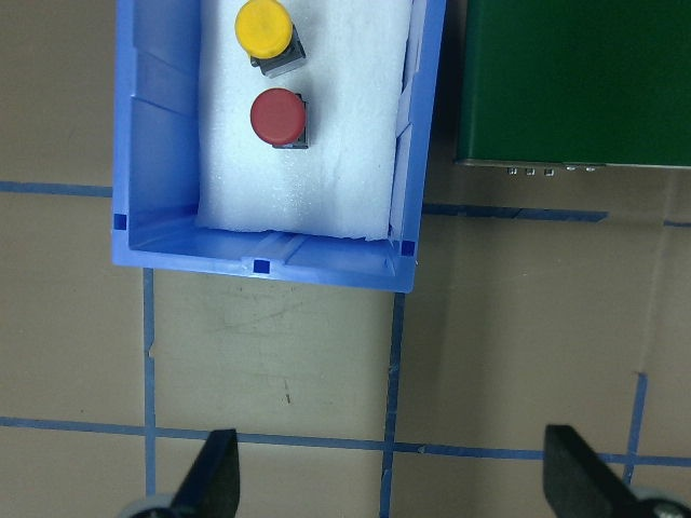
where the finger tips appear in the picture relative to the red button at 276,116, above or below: below
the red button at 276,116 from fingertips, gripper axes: 63 mm left, 135 mm up, 198 mm forward
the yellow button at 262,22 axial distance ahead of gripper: 196 mm
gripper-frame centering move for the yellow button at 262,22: 71 mm left, 196 mm up
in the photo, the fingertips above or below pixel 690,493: above
